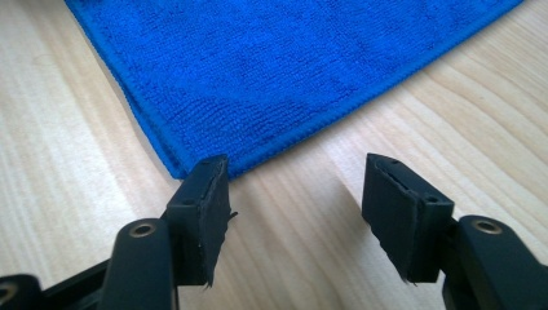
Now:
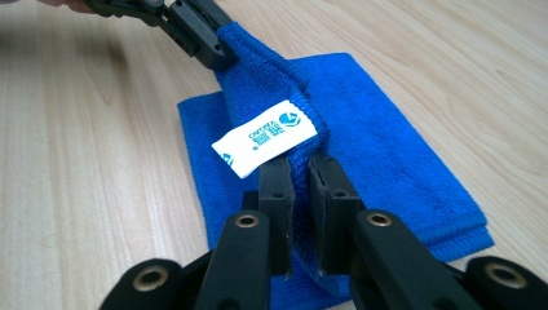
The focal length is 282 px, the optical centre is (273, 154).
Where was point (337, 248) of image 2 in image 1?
on the gripper
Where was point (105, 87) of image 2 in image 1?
out of view
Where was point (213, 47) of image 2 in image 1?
moved
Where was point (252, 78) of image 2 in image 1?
out of view
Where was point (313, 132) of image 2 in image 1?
out of view
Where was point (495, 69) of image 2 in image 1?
out of view
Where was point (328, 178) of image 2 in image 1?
on the gripper
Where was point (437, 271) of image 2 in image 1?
on the gripper
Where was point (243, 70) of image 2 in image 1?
out of view
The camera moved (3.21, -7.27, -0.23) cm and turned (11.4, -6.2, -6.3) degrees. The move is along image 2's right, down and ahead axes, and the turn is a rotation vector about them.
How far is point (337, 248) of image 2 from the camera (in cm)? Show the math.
Match in image 1: it moves with the camera, so can't triangulate
Depth by eye ≈ 7.5 cm
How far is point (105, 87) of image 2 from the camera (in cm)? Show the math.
Match in image 1: out of view, so can't triangulate
Depth by eye ≈ 21.7 cm
